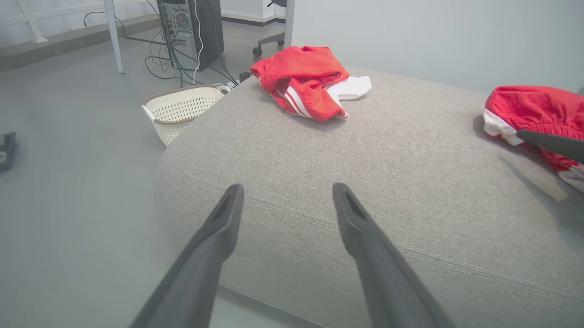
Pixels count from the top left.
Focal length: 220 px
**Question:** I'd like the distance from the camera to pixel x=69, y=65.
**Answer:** 53.6 in

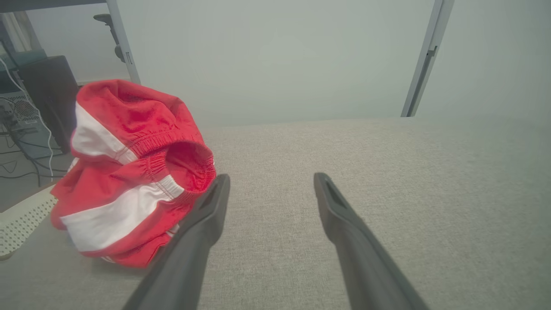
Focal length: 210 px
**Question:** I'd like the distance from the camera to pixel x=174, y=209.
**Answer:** 8.1 in

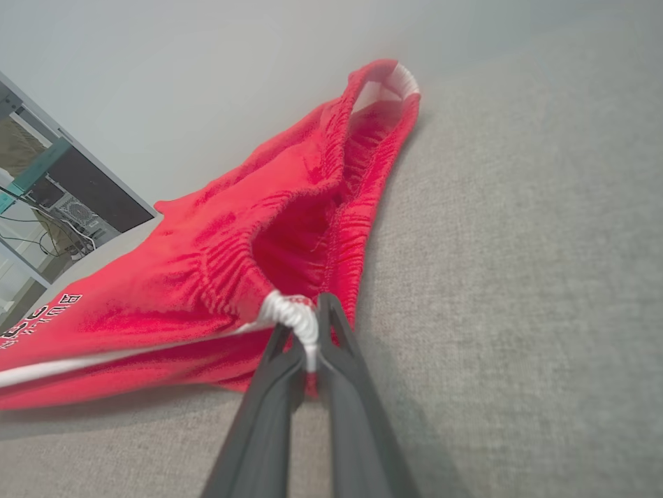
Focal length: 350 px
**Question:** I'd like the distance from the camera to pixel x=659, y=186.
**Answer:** 3.8 in

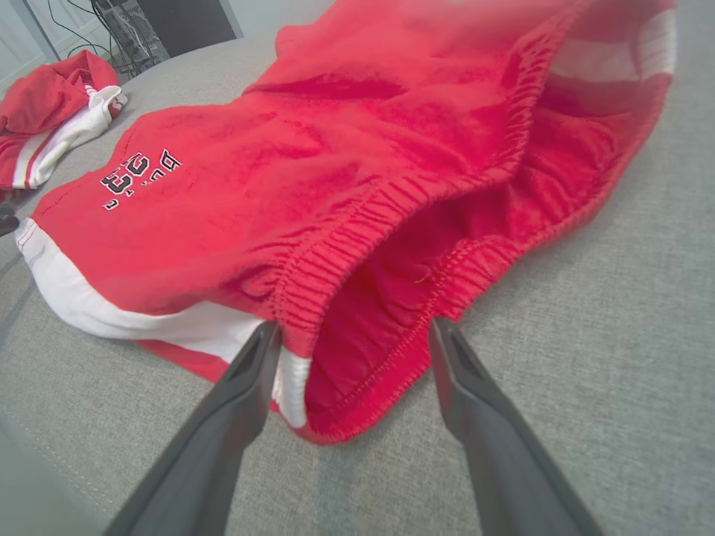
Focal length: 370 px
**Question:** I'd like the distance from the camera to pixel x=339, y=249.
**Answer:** 4.0 in

